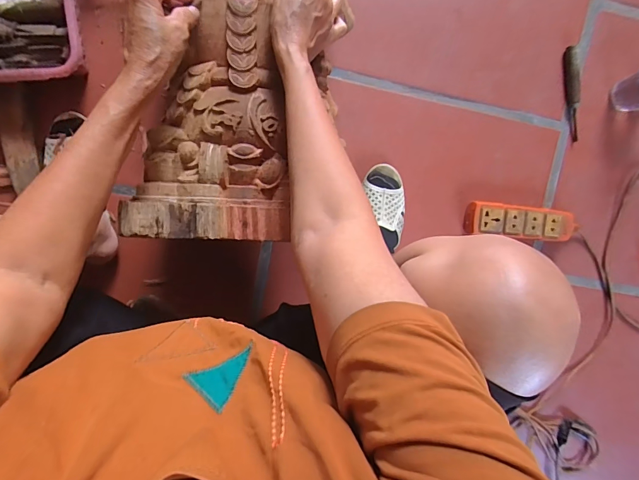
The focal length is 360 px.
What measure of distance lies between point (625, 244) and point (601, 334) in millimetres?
189

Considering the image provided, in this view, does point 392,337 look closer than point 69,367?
Yes

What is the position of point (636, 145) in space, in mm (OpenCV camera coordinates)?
(607, -181, 697)

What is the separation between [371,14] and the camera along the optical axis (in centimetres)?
64.9

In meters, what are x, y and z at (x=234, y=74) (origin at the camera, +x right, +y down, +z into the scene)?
(-0.101, -0.197, 0.433)

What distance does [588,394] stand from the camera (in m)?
0.793

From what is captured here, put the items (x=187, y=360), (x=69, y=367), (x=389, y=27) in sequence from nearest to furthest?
(x=69, y=367), (x=187, y=360), (x=389, y=27)

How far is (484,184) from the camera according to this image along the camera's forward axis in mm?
701

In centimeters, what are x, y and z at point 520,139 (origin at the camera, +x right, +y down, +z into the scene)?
(38.7, -19.3, 70.2)

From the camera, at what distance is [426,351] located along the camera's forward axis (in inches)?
8.14

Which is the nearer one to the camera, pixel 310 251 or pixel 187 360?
pixel 310 251

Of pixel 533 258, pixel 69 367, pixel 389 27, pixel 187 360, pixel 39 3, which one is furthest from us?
pixel 389 27

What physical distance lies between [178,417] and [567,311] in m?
0.273

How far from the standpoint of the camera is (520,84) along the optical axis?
68.7cm

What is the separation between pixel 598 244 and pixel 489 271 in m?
0.674

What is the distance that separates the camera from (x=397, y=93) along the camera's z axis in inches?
25.66

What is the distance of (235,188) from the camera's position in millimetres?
440

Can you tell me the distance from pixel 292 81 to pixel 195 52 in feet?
0.497

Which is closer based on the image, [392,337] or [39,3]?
[392,337]

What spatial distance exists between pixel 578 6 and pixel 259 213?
70.3 cm

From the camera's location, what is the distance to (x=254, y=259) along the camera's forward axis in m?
0.664

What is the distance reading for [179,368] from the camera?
0.327 m

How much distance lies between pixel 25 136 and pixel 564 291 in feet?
2.420
